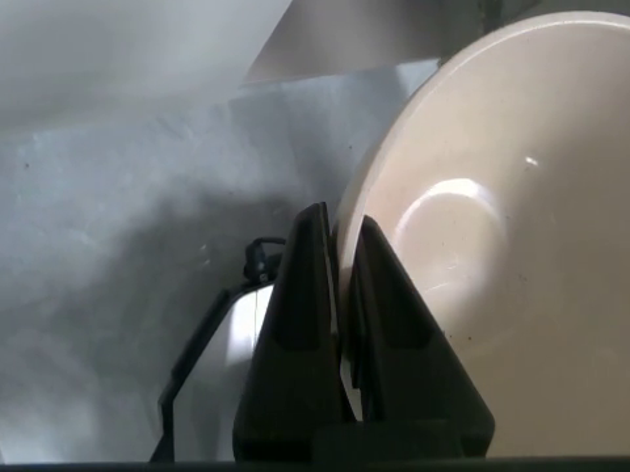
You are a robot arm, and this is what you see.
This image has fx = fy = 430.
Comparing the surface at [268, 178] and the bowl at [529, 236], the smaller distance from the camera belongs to the bowl at [529, 236].
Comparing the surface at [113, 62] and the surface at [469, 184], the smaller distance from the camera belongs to the surface at [469, 184].
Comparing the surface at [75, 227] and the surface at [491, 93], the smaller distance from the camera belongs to the surface at [491, 93].
